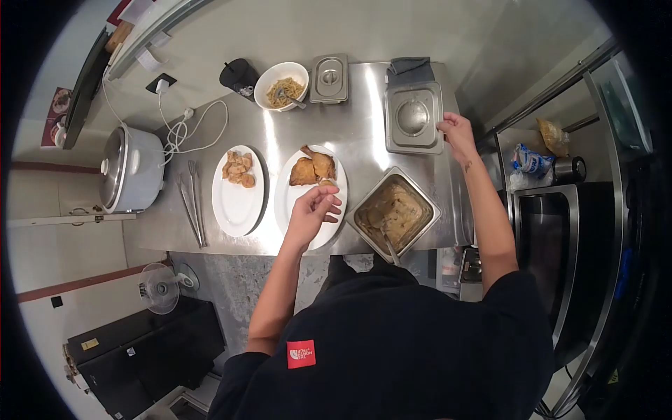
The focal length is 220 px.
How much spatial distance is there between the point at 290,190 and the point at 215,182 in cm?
28.5

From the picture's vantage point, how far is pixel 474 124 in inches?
40.33

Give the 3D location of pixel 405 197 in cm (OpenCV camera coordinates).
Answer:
(18.6, -4.4, 55.3)

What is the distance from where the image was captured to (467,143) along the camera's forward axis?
352 millimetres

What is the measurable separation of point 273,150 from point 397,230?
3.956m

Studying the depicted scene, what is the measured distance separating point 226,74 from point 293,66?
0.682 ft

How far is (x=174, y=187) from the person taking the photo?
688 millimetres

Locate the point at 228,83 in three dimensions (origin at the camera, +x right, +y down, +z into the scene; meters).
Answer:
(-0.313, -0.382, 0.484)

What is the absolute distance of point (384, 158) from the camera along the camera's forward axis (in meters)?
2.968

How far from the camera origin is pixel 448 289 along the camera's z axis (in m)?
1.013

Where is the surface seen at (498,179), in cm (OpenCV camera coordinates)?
(56.6, -12.3, 58.3)

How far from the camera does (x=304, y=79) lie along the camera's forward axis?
1.830 feet

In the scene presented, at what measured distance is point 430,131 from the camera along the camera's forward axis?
1.399 feet

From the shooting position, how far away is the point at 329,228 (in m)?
0.574

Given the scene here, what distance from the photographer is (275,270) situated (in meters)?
0.345
